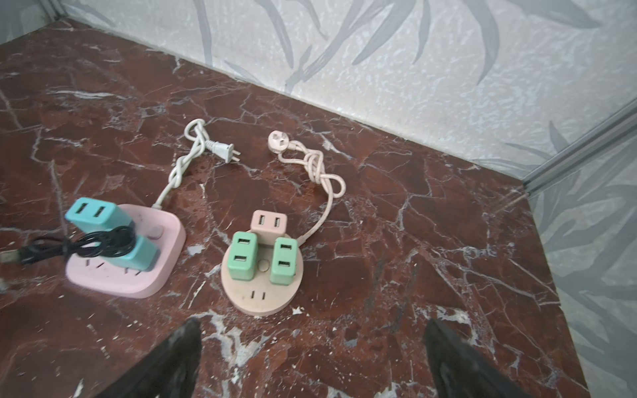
Operator: how far in front of the tool tip is the beige adapter at (269, 222), along the approach
Measure in centimeters. Leave out the unit.
Robot: 16.3
Operator: Tell me whether the jaws would still fall short of the beige three-pin plug at (279, 139) once pushed 80 cm along their axis. (yes/no)
Robot: no
Operator: How far ahead along the tool axis is the round beige power strip at (262, 293) from the TCP? Measure in centimeters. Leave out the unit.
Robot: 13.0
Operator: Teleop check — nudging the hand 8 cm forward, would it still be short of the green adapters at (243, 254)? (yes/no)
Robot: yes
Operator: What's nearer the fingertips, the pink power strip at (103, 279) or the white two-pin plug at (221, 149)?
Robot: pink power strip
Operator: In which direction and by how much should the end effector translate sideways to align with the beige adapter at (269, 222)? Measure in centimeters. Leave out the unit. Use signs: + is right.
Robot: -4.5
